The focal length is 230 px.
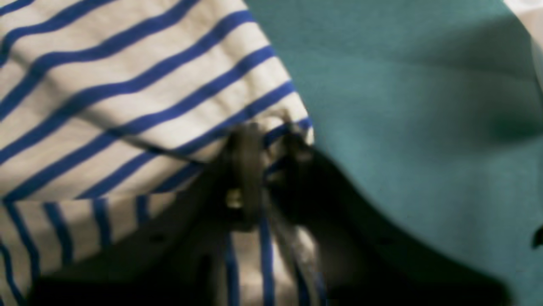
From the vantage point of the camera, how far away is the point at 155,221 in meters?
0.063

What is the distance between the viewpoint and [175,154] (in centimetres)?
9.6

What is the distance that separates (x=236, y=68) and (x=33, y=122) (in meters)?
0.087

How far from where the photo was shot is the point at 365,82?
0.118 metres

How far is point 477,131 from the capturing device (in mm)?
130

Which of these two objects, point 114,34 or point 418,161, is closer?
point 114,34

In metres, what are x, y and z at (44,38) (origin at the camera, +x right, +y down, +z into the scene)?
(-0.092, -0.046, 0.092)

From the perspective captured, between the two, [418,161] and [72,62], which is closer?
[72,62]

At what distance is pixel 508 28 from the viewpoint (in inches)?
5.05

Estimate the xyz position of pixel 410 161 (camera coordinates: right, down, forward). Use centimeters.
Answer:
(7.5, 0.4, 12.6)

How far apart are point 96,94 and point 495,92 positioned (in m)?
0.202

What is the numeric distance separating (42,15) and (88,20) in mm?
17

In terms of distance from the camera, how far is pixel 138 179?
9.5 cm

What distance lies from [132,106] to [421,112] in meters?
0.142

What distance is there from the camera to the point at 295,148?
0.093m

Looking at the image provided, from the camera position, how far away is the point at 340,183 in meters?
0.076

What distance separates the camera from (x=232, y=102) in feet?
0.334

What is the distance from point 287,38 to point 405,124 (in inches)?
2.99

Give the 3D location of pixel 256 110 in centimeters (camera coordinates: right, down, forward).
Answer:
(-0.7, -1.9, 10.2)

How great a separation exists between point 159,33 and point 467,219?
19.1 cm

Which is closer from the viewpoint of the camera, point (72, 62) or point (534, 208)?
point (72, 62)
